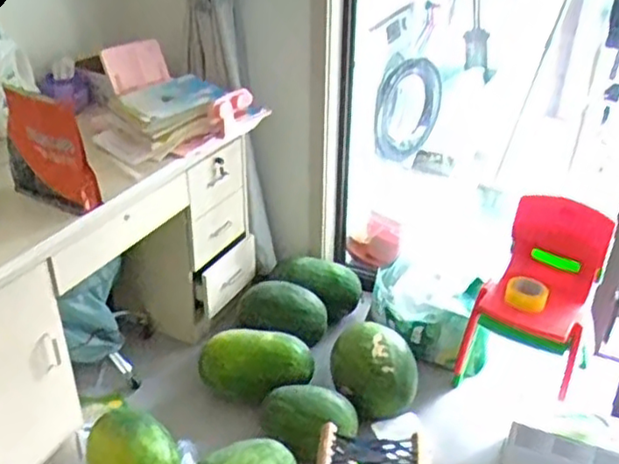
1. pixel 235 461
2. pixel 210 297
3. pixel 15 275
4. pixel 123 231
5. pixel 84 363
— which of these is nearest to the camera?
pixel 15 275

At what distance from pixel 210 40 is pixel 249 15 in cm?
16.8

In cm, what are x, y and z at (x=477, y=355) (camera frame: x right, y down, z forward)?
(52.8, 38.6, 211.2)

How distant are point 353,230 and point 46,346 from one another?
1601 millimetres

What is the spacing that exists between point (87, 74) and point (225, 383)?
1057 millimetres

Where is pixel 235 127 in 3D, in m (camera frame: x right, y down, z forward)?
(-0.220, -0.313, 2.029)

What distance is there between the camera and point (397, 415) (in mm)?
2006

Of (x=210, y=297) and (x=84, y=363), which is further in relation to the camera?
(x=210, y=297)

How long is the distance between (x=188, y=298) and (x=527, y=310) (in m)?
1.124

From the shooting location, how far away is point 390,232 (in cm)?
284.5

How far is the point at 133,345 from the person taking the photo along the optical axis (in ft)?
7.408

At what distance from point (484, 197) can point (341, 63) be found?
2.789 feet

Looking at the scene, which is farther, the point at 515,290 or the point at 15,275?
the point at 515,290

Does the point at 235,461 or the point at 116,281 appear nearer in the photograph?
the point at 235,461

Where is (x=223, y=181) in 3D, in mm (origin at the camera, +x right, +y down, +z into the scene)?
(-277, -163, 2195)

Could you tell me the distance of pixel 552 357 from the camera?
2043 millimetres

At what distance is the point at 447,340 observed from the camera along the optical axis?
217.5 cm

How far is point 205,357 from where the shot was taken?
208.7 cm

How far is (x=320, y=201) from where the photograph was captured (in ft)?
8.181

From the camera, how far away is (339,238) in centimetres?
261.2

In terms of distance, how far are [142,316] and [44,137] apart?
2.766 feet

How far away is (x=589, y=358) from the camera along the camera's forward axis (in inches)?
93.19

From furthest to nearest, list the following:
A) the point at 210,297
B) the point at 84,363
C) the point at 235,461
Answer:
the point at 210,297 > the point at 84,363 > the point at 235,461
